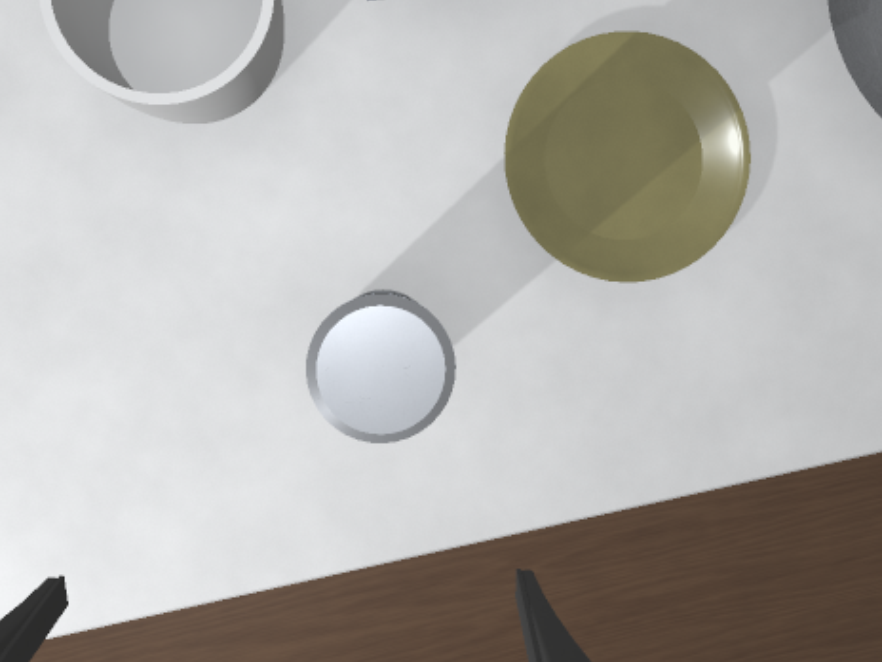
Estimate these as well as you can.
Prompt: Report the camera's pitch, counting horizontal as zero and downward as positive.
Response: 84°

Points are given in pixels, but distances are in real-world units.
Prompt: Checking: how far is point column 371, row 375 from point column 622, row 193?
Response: 20.2 centimetres

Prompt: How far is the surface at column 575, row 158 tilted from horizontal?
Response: 0°

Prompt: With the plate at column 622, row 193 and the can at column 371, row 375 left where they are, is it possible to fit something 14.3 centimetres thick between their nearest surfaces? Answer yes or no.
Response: No

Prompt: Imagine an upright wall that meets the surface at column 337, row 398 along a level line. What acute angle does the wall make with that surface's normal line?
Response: 1°

